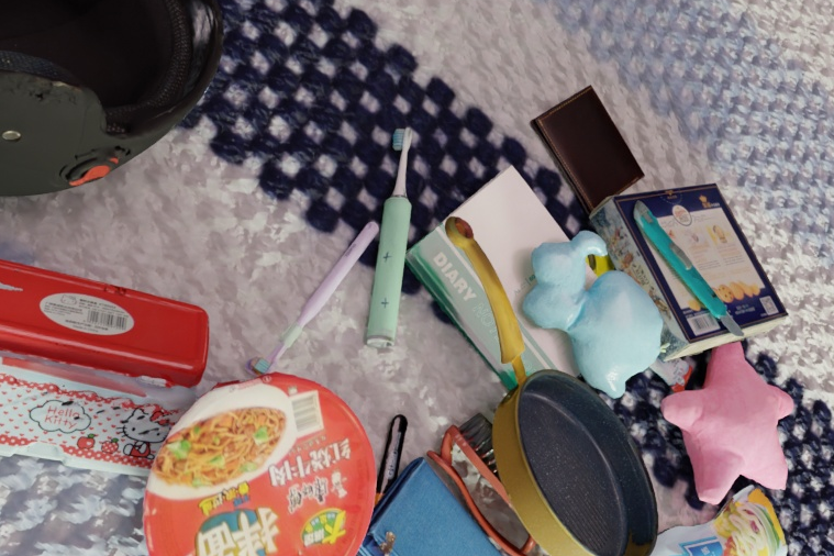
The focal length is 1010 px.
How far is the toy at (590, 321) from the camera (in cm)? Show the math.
Endpoints: (534, 248), (647, 369)
Real span ≈ 16.4 cm
Span in pixels = √((647 − 534)² + (369 − 248)²) = 166 px
Depth = focal length × real span ÷ span in pixels = 1010 × 16.4 ÷ 166 = 99.8 cm
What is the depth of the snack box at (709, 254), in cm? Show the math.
Endpoints: (650, 192), (728, 343)
Real span ≈ 18.6 cm
Span in pixels = √((728 − 650)² + (343 − 192)²) = 170 px
Depth = focal length × real span ÷ span in pixels = 1010 × 18.6 ÷ 170 = 110.5 cm
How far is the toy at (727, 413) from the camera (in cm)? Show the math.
Endpoints: (719, 345), (782, 489)
Real span ≈ 17.0 cm
Span in pixels = √((782 − 719)² + (489 − 345)²) = 157 px
Depth = focal length × real span ÷ span in pixels = 1010 × 17.0 ÷ 157 = 109.4 cm
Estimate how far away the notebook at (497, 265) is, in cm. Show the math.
Endpoints: (446, 216), (575, 375)
Real span ≈ 20.5 cm
Span in pixels = √((575 − 446)² + (375 − 216)²) = 205 px
Depth = focal length × real span ÷ span in pixels = 1010 × 20.5 ÷ 205 = 101.0 cm
